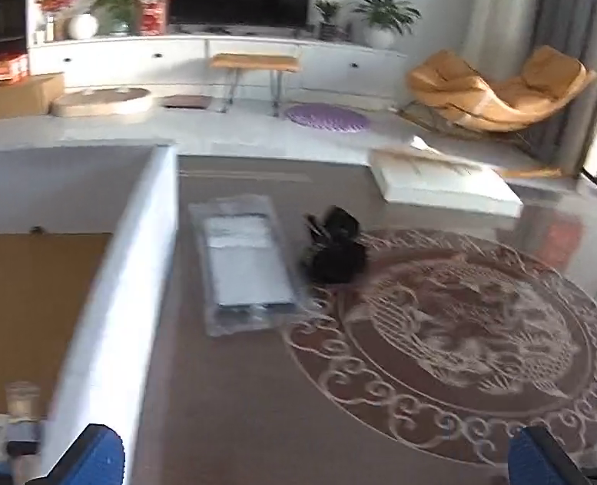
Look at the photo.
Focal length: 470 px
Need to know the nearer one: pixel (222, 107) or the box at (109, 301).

The box at (109, 301).

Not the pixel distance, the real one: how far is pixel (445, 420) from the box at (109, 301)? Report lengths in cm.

22 cm.

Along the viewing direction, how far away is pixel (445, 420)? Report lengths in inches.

12 in.

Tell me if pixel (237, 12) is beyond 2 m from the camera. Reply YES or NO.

YES.

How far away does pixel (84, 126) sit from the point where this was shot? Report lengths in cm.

218 cm.

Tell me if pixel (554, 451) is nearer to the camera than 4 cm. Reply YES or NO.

NO.

